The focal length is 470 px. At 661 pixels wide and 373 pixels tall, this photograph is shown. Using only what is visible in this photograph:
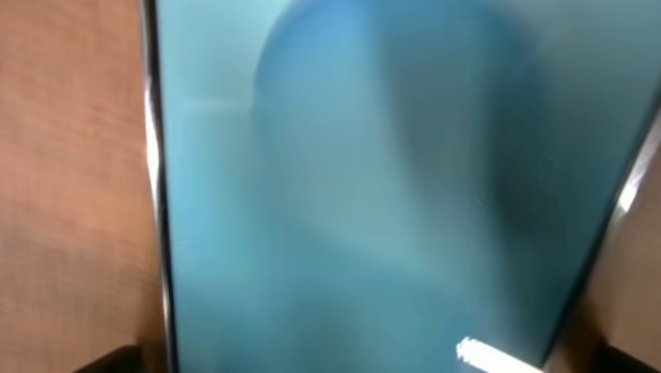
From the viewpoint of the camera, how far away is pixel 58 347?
3.96 inches

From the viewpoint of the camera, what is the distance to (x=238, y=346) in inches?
3.66

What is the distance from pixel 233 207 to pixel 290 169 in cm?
1.2

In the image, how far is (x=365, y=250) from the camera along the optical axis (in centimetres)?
8.1

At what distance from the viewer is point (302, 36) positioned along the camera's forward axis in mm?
68

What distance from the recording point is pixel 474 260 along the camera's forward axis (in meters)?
0.08

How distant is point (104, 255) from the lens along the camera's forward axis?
0.293 ft

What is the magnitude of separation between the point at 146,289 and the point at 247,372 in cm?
2.6

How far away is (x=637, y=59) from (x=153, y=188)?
7.9cm

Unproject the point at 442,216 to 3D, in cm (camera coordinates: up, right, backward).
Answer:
(-0.5, 1.9, -7.7)

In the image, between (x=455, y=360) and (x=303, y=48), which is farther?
(x=455, y=360)

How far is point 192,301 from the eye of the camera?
3.53 inches

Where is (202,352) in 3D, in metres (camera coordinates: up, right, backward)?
(-0.033, -0.025, -0.095)

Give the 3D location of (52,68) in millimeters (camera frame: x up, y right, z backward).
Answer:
(18, -42, -75)

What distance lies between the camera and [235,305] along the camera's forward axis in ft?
0.29

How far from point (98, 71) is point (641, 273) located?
9.7cm

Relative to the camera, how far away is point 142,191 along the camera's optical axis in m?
0.08

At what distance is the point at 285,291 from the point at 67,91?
4.8 centimetres

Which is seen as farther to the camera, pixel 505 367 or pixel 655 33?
pixel 505 367

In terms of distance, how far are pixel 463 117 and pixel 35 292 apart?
0.09 metres
